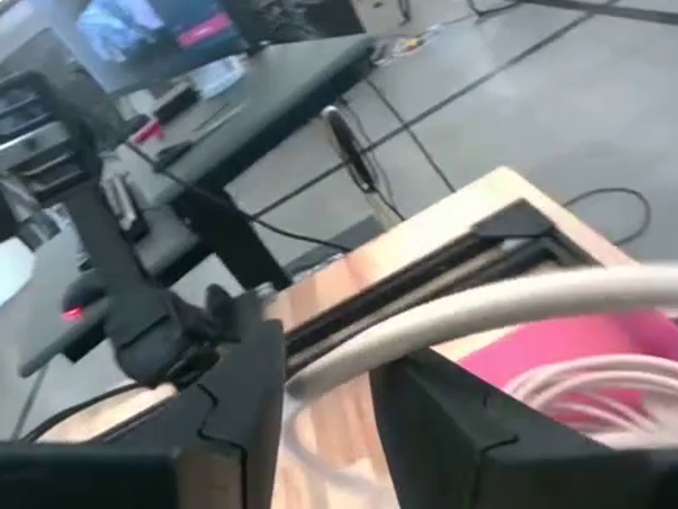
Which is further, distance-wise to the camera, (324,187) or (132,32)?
(324,187)

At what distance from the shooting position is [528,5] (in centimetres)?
347.7

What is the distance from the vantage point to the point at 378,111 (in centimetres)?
341.5

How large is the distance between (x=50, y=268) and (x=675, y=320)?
1117 mm

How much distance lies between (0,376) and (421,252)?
3.48 metres

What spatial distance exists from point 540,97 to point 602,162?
2.267 feet

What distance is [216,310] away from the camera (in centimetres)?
62.3

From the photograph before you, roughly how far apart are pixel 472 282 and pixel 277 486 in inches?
10.36

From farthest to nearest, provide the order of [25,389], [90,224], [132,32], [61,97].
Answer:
[25,389], [132,32], [90,224], [61,97]

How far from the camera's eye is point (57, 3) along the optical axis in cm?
91.8

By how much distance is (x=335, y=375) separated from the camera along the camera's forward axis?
94 millimetres

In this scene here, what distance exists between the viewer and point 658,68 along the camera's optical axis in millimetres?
2292

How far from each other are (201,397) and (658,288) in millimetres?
66

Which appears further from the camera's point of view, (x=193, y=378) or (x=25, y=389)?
(x=25, y=389)

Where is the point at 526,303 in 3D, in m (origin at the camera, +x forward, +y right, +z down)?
(0.080, 0.028, 0.007)

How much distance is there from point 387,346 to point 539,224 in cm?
46.6

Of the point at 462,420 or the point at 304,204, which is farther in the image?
the point at 304,204

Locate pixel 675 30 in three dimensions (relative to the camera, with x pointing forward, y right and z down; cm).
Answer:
(243.7, 148.2, -99.5)

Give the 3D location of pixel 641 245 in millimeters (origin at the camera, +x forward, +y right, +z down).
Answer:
(1646, 905, -28)

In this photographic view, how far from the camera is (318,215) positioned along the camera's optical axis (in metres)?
2.59

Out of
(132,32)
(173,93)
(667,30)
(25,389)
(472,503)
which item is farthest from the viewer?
(25,389)

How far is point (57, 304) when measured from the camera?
2.888 ft

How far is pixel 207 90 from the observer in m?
1.13
